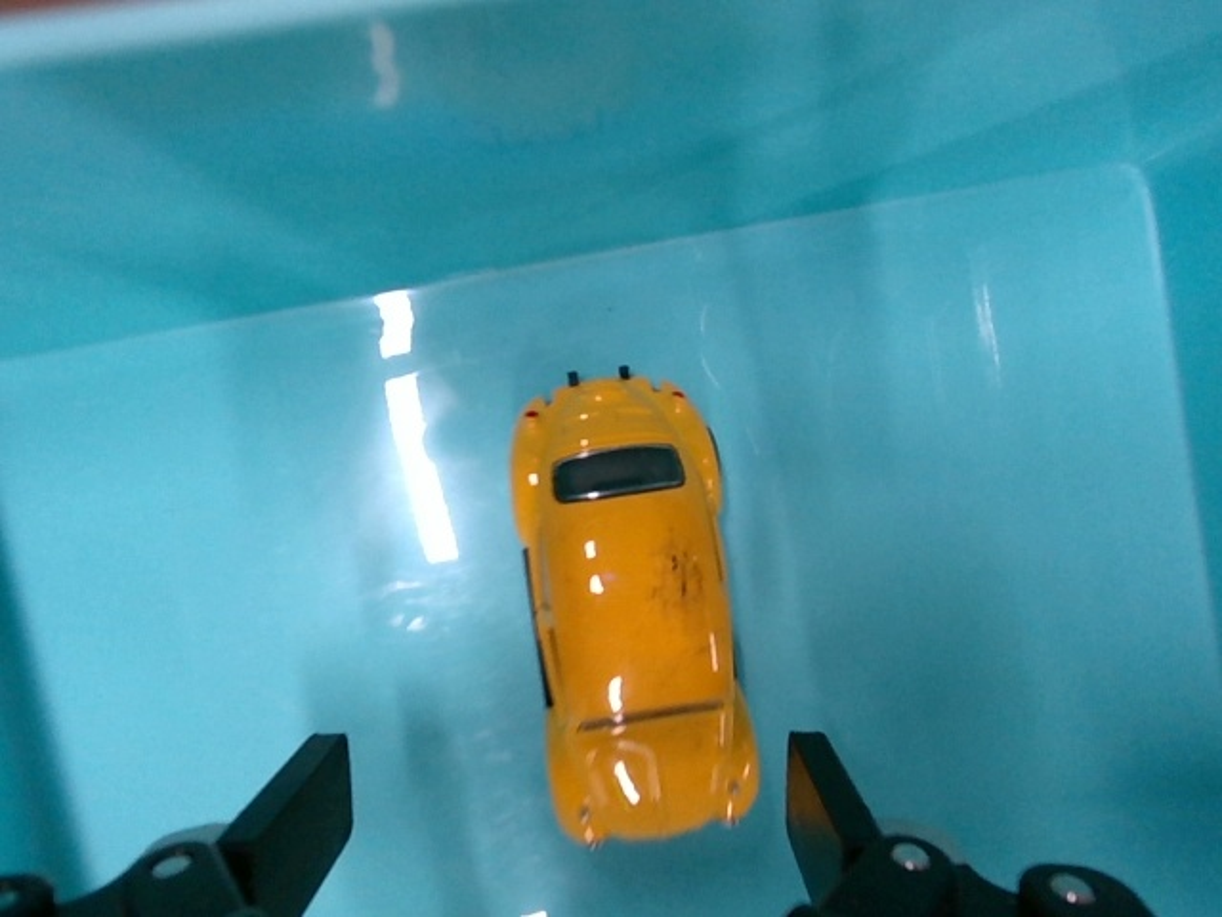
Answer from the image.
What's the yellow beetle car's width? Round it. The real width of the yellow beetle car is roughly 4 cm.
Give me a length estimate for the yellow beetle car. Round it. The estimated length of the yellow beetle car is 10 cm.
i need the depth for the yellow beetle car
Round it. The camera sees the yellow beetle car at a depth of 15 cm.
